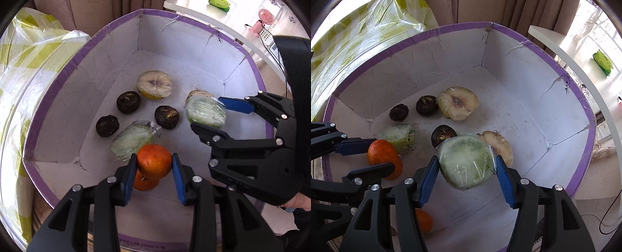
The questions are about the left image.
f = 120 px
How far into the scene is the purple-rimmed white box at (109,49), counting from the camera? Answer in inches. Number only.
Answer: 5.7
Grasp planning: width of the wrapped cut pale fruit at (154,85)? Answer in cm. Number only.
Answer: 6.0
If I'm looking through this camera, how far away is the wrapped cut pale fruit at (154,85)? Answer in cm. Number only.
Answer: 18.8
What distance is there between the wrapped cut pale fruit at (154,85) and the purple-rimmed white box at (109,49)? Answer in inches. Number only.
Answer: 3.8
